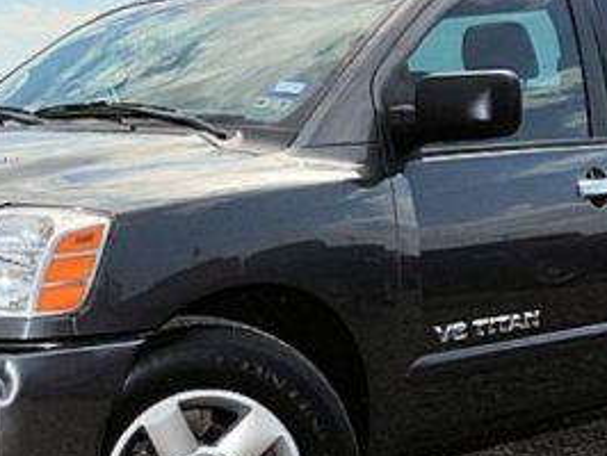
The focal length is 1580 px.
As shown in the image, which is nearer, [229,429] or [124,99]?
[229,429]

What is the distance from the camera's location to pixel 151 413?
3.72 meters

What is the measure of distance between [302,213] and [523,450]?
2644mm

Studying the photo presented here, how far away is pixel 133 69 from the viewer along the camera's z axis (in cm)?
493

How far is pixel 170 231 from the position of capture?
12.4 feet

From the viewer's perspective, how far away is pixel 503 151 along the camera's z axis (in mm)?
4771

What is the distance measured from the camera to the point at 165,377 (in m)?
3.72

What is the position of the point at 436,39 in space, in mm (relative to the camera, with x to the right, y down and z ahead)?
(404, -569, 4788)

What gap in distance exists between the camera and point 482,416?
4.69m

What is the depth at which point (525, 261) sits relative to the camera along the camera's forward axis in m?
4.72

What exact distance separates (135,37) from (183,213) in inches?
60.3

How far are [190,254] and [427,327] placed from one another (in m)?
0.89

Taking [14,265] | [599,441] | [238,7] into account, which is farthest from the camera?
[599,441]

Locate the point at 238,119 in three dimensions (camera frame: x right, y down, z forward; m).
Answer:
(-0.18, -0.30, 4.41)

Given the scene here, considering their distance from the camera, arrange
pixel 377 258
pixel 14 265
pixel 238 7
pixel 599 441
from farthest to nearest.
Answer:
pixel 599 441 > pixel 238 7 > pixel 377 258 > pixel 14 265

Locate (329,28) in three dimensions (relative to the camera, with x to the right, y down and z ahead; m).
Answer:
(0.08, -0.59, 4.69)

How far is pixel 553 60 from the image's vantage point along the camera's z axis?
522cm

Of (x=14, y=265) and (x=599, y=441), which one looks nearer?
(x=14, y=265)

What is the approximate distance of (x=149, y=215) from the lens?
12.3ft

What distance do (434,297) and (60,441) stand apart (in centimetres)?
130

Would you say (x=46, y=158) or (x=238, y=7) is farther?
(x=238, y=7)

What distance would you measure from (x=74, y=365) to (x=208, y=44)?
1608 mm

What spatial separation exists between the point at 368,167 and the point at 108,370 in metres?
1.08
